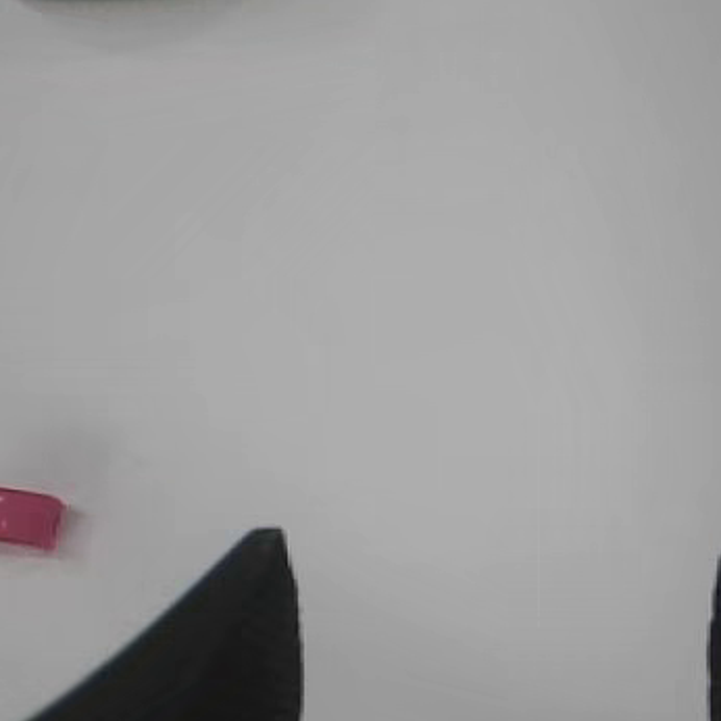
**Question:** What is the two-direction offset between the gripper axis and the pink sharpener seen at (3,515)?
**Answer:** Left 17.0 cm and down 13.0 cm

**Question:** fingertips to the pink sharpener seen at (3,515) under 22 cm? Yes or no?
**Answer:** No

